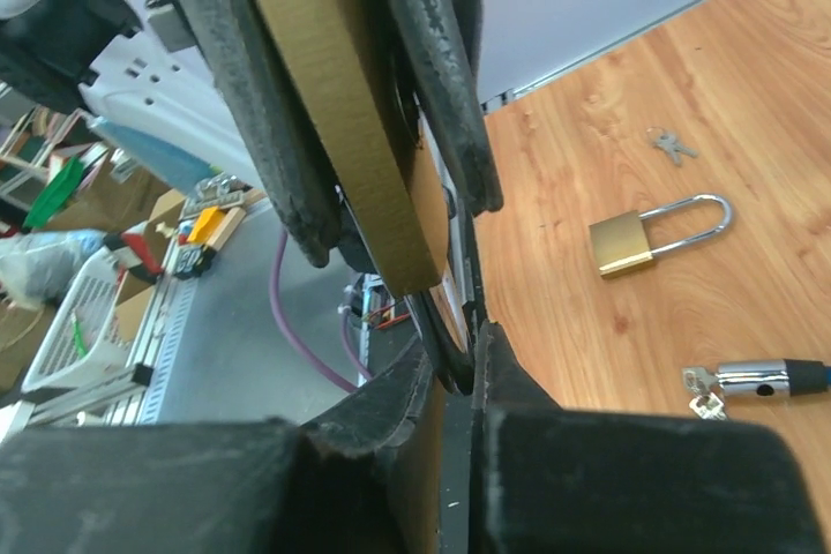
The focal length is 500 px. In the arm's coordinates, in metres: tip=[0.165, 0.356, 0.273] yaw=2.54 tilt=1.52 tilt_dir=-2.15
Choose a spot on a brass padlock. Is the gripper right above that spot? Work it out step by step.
Brass padlock: at (624, 253)
Spot straight below the gripper: (637, 501)
Offset right in the picture ≈ 0.030 m (as if seen from straight overhead; perspective puts the point's pixel left of the landing spot)
Offset up in the picture ≈ 0.189 m
Picture right, in the arm's axes = (cos(yaw), sin(yaw)) = (cos(2.54), sin(2.54)) = (-0.824, 0.566)
Picture up, in the arm's axes = (-sin(yaw), cos(yaw)) = (-0.566, -0.824)
Move = offset right * picture right + offset up * picture up = 0.030 * (-0.824, 0.566) + 0.189 * (-0.566, -0.824) = (-0.132, -0.139) m
New position = tip + move = (0.165, 0.356) + (-0.132, -0.139) = (0.033, 0.217) m
Length of the move = sqrt((-0.132)^2 + (-0.139)^2) = 0.192 m
Lined up (within 0.02 m)? 0.192 >= 0.02, so no
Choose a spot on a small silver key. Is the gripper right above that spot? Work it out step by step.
Small silver key: at (665, 143)
Spot straight below the gripper: (637, 501)
Offset right in the picture ≈ 0.089 m
Offset up in the picture ≈ 0.307 m
Picture right, in the arm's axes = (cos(yaw), sin(yaw)) = (cos(2.54), sin(2.54)) = (-0.824, 0.566)
Picture up, in the arm's axes = (-sin(yaw), cos(yaw)) = (-0.566, -0.824)
Move = offset right * picture right + offset up * picture up = 0.089 * (-0.824, 0.566) + 0.307 * (-0.566, -0.824) = (-0.247, -0.203) m
New position = tip + move = (0.165, 0.356) + (-0.247, -0.203) = (-0.082, 0.153) m
Length of the move = sqrt((-0.247)^2 + (-0.203)^2) = 0.320 m
Lined up (within 0.02 m)? 0.320 >= 0.02, so no
